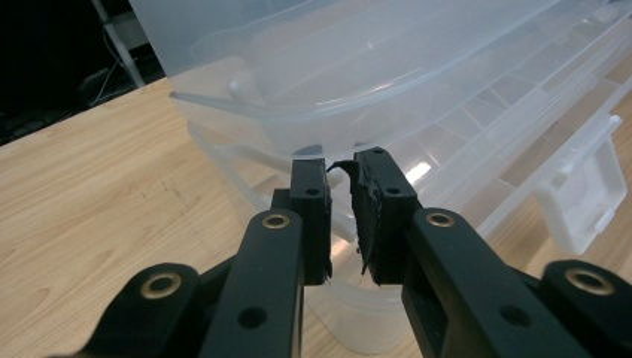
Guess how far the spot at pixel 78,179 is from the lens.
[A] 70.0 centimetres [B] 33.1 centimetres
[B] 33.1 centimetres

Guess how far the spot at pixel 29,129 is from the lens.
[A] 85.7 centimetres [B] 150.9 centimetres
[B] 150.9 centimetres

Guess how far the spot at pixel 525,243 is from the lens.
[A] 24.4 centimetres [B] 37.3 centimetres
[A] 24.4 centimetres

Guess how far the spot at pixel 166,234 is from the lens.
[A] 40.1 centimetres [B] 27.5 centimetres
[B] 27.5 centimetres

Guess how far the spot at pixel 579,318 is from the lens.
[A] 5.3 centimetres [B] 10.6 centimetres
[A] 5.3 centimetres

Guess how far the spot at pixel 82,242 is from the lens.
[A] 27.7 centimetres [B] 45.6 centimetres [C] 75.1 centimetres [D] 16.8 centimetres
[A] 27.7 centimetres

